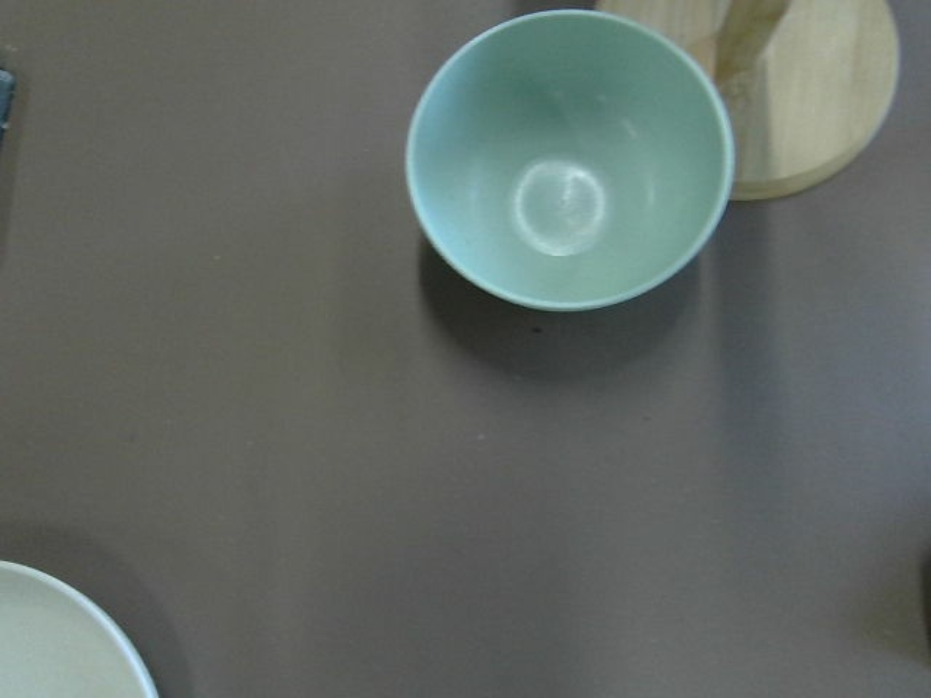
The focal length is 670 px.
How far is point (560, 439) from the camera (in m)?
0.314
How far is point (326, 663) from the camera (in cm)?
30.7
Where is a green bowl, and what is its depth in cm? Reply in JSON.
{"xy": [570, 157], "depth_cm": 32.8}
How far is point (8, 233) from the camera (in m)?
0.366
